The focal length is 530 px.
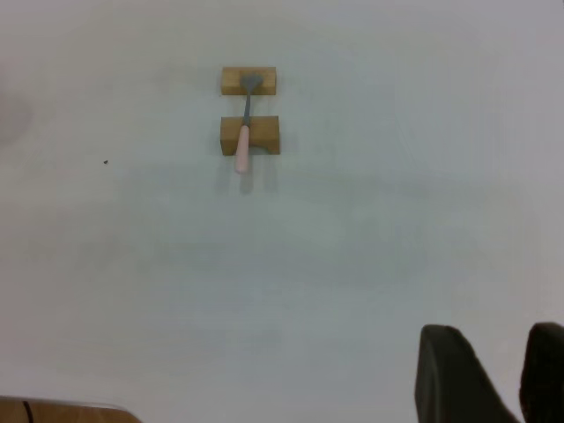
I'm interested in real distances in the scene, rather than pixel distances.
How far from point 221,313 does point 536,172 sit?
346 mm

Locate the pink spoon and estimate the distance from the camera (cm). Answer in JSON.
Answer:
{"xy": [244, 132], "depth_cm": 52.5}

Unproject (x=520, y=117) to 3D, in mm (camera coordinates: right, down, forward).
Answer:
(262, -106, 584)

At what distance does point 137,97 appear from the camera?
60.3cm

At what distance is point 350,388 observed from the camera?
447 millimetres

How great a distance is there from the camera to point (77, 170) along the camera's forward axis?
0.555 m

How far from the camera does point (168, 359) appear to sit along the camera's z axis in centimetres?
46.0

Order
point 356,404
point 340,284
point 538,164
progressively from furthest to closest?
1. point 538,164
2. point 340,284
3. point 356,404

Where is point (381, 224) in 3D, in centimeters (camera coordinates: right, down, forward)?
(10.1, 0.8, 52.2)

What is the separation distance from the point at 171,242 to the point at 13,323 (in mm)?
153

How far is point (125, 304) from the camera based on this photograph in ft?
1.589

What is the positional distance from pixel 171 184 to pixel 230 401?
0.223 meters

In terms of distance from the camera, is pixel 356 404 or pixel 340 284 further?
pixel 340 284

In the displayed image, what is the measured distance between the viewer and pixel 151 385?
450mm

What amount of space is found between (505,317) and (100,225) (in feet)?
1.262

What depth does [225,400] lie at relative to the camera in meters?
0.443

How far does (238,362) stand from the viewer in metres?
0.458
